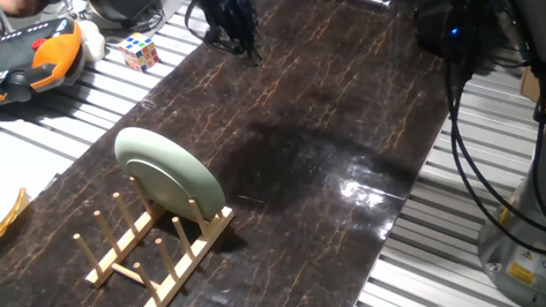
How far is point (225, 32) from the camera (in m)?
0.79
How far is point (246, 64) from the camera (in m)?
0.82
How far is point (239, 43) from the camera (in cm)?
78.9
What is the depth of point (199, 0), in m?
0.72
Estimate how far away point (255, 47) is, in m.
0.82
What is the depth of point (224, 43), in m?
0.75
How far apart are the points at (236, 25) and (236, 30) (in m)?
0.008
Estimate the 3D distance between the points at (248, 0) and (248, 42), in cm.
6.1
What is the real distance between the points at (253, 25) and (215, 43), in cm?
9.5
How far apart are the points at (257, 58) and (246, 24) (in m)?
0.06
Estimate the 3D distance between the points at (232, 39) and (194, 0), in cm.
9.0
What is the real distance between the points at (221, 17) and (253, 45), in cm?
8.6
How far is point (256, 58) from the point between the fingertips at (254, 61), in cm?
0.7
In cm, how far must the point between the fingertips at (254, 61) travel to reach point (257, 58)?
0.8
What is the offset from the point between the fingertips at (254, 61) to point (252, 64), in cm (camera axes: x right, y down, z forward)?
-0.1, 0.7, -1.7
